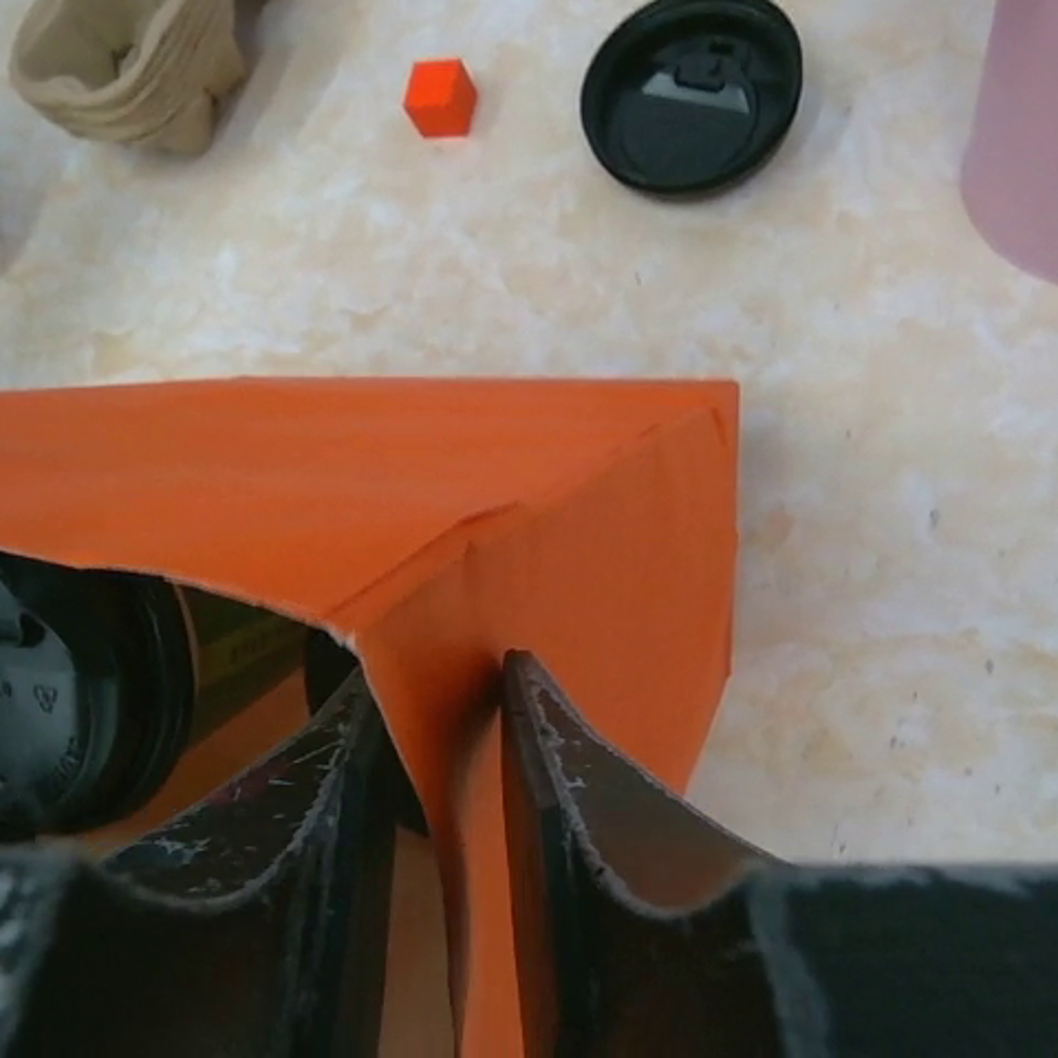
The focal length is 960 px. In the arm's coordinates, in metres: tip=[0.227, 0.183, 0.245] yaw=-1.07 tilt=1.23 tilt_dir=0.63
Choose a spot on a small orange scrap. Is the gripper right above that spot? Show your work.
Small orange scrap: pixel (439, 93)
Where the gripper would land: (451, 666)
Gap right in the image ≈ -0.080 m
Gap up in the image ≈ 0.312 m
Image right, in the arm's axes = (cos(yaw), sin(yaw)) = (cos(-1.07), sin(-1.07)) = (0.480, -0.877)
Image up, in the arm's axes = (-sin(yaw), cos(yaw)) = (0.877, 0.480)
Move = gap right · image right + gap up · image up = -0.080 · (0.480, -0.877) + 0.312 · (0.877, 0.480) = (0.235, 0.220) m
Target = tip + move = (0.227, 0.183) + (0.235, 0.220) = (0.462, 0.403) m
Distance to move = √(0.235² + 0.220²) = 0.322 m
Lined up (within 0.02 m)? 0.322 ≥ 0.02, so no
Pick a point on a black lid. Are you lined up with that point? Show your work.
Black lid: pixel (693, 76)
Where the gripper would land: (451, 666)
Gap right in the image ≈ 0.035 m
Gap up in the image ≈ 0.295 m
Image right, in the arm's axes = (cos(yaw), sin(yaw)) = (cos(-1.07), sin(-1.07)) = (0.480, -0.877)
Image up, in the arm's axes = (-sin(yaw), cos(yaw)) = (0.877, 0.480)
Move = gap right · image right + gap up · image up = 0.035 · (0.480, -0.877) + 0.295 · (0.877, 0.480) = (0.276, 0.111) m
Target = tip + move = (0.227, 0.183) + (0.276, 0.111) = (0.503, 0.294) m
Distance to move = √(0.276² + 0.111²) = 0.297 m
Lined up (within 0.02 m)? 0.297 ≥ 0.02, so no
